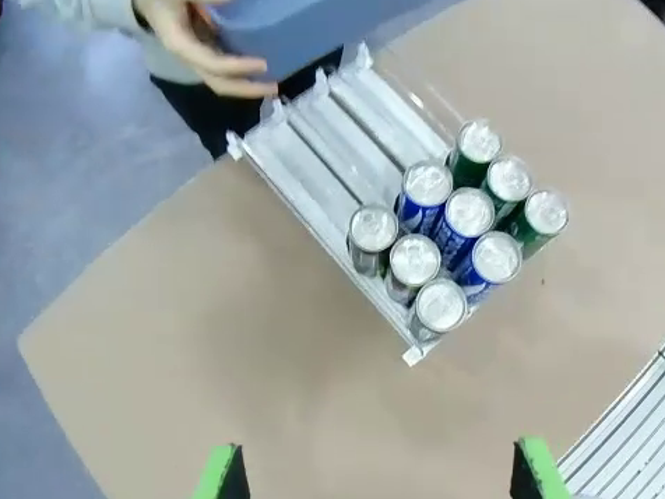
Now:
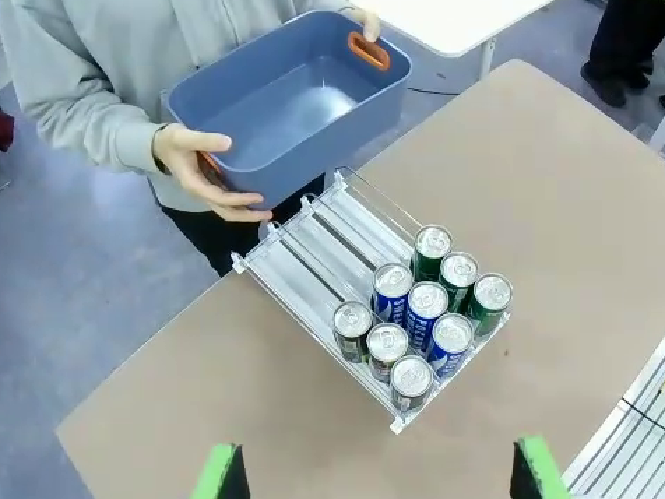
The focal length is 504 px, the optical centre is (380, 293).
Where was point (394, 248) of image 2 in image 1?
[425, 143]
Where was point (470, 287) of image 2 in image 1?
[520, 202]
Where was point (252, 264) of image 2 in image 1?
[250, 149]
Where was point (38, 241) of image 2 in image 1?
[22, 120]
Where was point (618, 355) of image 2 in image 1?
[662, 300]
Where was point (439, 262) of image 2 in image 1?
[485, 167]
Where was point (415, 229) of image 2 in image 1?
[456, 124]
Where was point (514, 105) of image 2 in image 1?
[569, 1]
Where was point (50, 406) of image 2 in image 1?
[28, 296]
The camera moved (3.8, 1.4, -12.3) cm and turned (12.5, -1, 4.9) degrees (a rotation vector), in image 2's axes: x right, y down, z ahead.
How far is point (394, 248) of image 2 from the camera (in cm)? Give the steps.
In image 1: (425, 143)
Lens distortion: small
Without the rotation = (425, 143) rotated by (-12.5, 1, -4.9) degrees = (424, 253)
Disparity in x = 424 - 394 = 30 px
Pixels from centre = 424 - 380 = 44 px
Depth = (focal length × move right - pixels from centre × move ahead) / disparity = (504 × 3.8 - 44 × (-12.3)) / 30 = (1915.2 - (-541.2)) / 30 = 2456.4 / 30 = 81.9 cm
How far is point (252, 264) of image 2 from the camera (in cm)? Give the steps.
In image 1: (250, 149)
Lens distortion: too large to triangulate
Depth ≈ 80.2 cm
